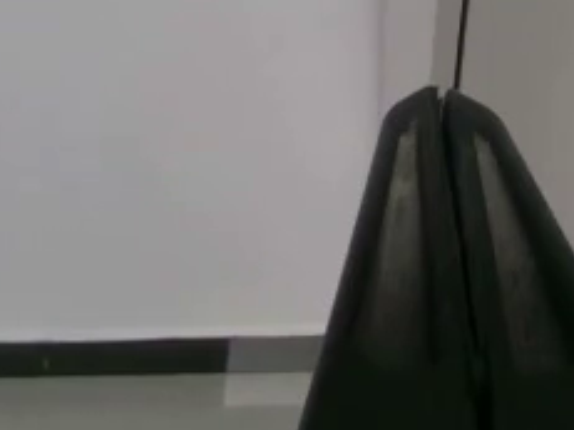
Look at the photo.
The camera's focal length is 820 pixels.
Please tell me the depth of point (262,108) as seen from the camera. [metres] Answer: Looks like 0.640 m.
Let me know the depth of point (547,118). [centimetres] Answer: Somewhere near 29.7 cm.
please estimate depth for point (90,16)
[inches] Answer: Point (90,16) sits about 23.1 in away.
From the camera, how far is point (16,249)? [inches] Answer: The depth is 30.5 in.
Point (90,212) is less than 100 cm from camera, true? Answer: yes
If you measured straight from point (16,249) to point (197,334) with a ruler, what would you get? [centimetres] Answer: Roughly 20.3 cm.
